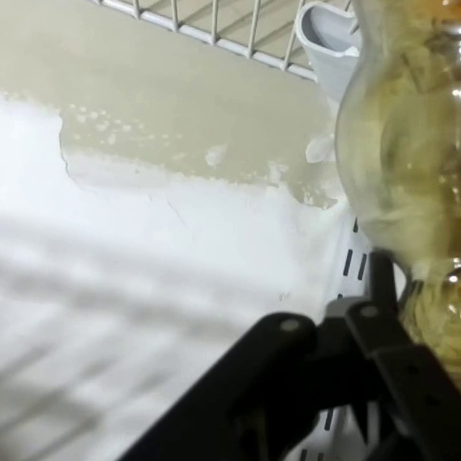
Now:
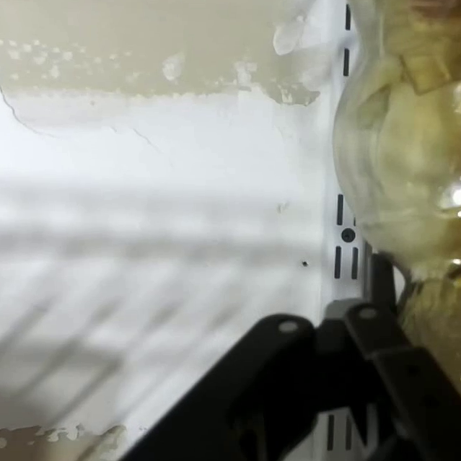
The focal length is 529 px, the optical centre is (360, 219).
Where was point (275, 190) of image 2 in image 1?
[282, 281]
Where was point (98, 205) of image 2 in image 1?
[117, 265]
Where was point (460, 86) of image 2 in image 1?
moved
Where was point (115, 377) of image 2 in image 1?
[89, 434]
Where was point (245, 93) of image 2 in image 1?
[273, 189]
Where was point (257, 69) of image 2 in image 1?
[287, 171]
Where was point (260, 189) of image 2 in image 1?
[268, 277]
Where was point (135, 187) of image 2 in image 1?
[155, 254]
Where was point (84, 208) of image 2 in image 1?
[104, 264]
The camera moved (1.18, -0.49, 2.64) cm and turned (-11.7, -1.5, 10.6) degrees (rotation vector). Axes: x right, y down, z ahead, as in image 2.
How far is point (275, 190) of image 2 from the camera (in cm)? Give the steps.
Same point in image 1: (282, 281)
Lens distortion: small
Without the rotation = (282, 281) rotated by (11.7, 1.5, -10.6) degrees = (299, 185)
Shift in x = 299 - 275 = 24 px
Pixels from centre = 299 - 360 = -61 px
Depth = (focal length * move right - pixels from centre * move ahead) / shift = (529 * 1.18 - (-61) * 2.64) / 24 = (624.22 - (-161.04)) / 24 = 785.26 / 24 = 32.7 cm
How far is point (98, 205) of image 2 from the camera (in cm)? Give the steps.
Same point in image 1: (117, 265)
Lens distortion: small
Without the rotation = (117, 265) rotated by (11.7, 1.5, -10.6) degrees = (137, 199)
Shift in x = 137 - 98 = 39 px
Pixels from centre = 137 - 360 = -223 px
Depth = (focal length * move right - pixels from centre * move ahead) / shift = (529 * 1.18 - (-223) * 2.64) / 39 = (624.22 - (-588.72)) / 39 = 1212.94 / 39 = 31.1 cm
